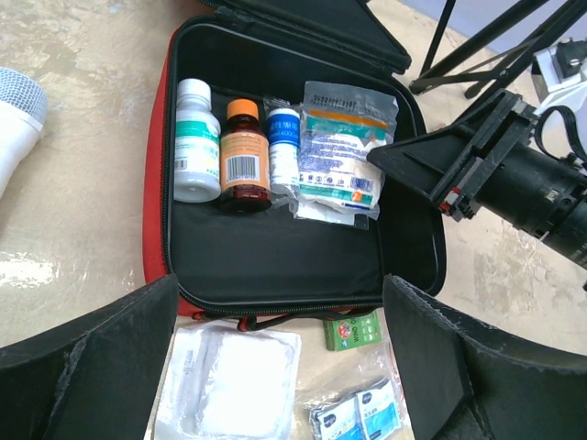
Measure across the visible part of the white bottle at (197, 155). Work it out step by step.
Real span ≈ 10.3 cm
Edge pixels: (197, 80), (197, 202)
Span in the image = 202 − 80 = 122 px
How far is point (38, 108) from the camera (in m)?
0.244
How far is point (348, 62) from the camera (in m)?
0.339
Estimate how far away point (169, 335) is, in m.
0.135
